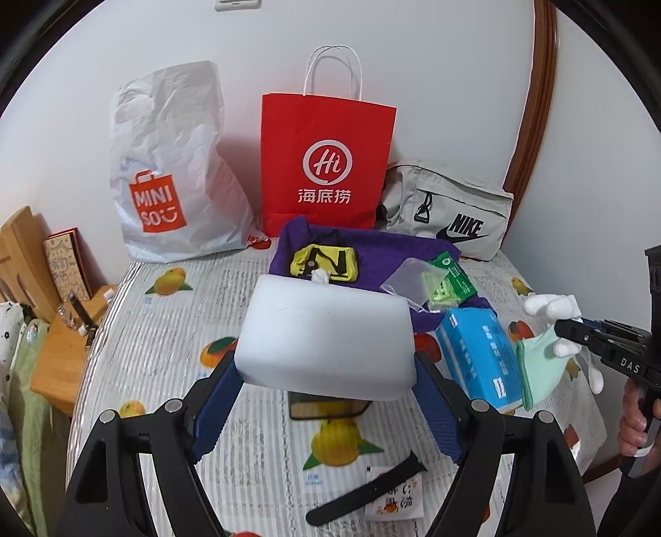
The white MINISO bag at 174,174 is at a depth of 27 cm.
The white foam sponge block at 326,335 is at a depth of 11 cm.
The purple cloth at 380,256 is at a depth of 48 cm.
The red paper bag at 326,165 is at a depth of 40 cm.
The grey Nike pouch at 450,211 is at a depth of 46 cm.
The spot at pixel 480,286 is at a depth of 46 cm.
